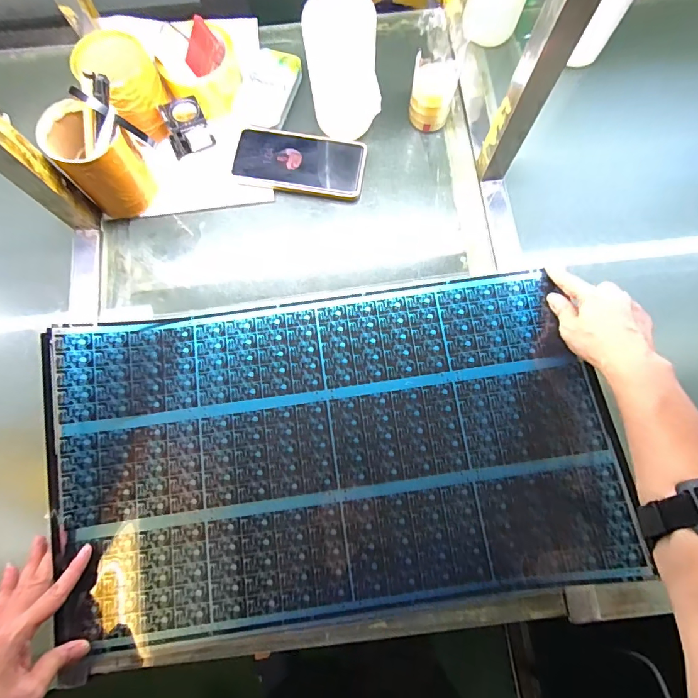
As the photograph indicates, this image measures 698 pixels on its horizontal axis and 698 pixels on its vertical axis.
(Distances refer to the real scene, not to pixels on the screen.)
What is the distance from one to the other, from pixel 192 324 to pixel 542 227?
1.443 ft

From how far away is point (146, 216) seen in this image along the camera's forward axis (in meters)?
0.51

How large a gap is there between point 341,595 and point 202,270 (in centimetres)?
39.1

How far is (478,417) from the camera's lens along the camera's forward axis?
0.44 m

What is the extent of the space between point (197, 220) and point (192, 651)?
0.47 metres

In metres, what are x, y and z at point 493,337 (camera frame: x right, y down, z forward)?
(0.165, -0.013, 0.463)

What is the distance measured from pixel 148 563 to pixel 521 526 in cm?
38.3

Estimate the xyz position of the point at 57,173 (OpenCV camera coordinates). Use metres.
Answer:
(-0.307, -0.185, 0.428)

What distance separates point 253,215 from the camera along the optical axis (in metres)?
0.50

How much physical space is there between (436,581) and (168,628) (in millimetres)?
270

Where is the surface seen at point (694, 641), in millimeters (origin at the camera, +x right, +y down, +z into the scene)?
(217, 184, 255)

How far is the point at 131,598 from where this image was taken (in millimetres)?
406

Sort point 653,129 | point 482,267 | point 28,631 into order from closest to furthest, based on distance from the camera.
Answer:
point 28,631 < point 482,267 < point 653,129

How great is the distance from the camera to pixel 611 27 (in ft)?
1.68

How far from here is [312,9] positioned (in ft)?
1.27

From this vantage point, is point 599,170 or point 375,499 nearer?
point 375,499

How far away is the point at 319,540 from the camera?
16.40 inches

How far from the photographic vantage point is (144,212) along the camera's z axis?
50.6 centimetres

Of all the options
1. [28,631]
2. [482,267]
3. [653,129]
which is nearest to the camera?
[28,631]

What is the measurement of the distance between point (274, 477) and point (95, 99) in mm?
422

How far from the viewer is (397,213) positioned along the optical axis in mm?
504

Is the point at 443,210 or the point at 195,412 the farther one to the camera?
the point at 443,210

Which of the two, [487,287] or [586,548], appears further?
[487,287]
